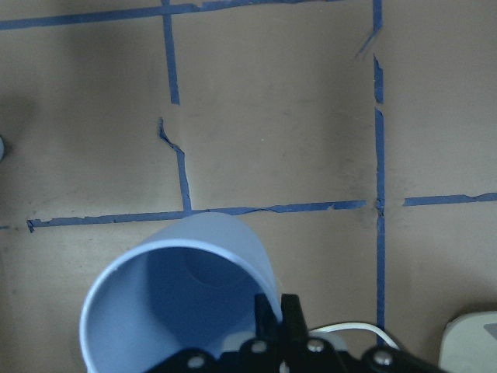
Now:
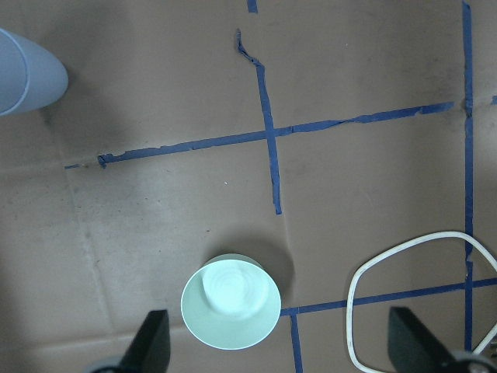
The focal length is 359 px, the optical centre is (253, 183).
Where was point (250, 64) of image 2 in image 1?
[171, 150]
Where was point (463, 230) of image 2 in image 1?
[375, 323]
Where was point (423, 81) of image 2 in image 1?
[336, 179]
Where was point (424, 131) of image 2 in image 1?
[336, 225]
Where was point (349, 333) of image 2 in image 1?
out of view
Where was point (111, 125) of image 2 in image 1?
[41, 194]
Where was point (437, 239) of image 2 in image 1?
[348, 330]
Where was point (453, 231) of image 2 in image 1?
[364, 323]
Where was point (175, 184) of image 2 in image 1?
[97, 253]
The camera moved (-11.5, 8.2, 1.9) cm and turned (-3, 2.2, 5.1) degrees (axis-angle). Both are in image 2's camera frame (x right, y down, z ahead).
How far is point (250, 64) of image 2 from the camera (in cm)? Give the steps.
Match in image 1: (171, 150)
Lens distortion: small
With the camera's turn undone = (171, 150) rotated by (3, -2.2, -5.1) degrees = (152, 139)
Shift in x = 152 - 250 = -98 px
Pixels from centre = 152 - 253 = -101 px
Depth = (focal length * move right - pixels from centre * move ahead) / shift = (359 * (-11.5) - (-101) * 1.9) / (-98) = (-4128.5 - (-191.9)) / (-98) = -3936.6 / (-98) = 40.2 cm
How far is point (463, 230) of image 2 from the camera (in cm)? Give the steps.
Match in image 1: (375, 323)
Lens distortion: small
With the camera's turn undone = (375, 323) rotated by (3, -2.2, -5.1) degrees = (369, 290)
Shift in x = 369 - 463 = -94 px
Pixels from centre = 369 - 253 = 116 px
Depth = (focal length * move right - pixels from centre * move ahead) / shift = (359 * (-11.5) - 116 * 1.9) / (-94) = (-4128.5 - 220.4) / (-94) = -4348.9 / (-94) = 46.3 cm
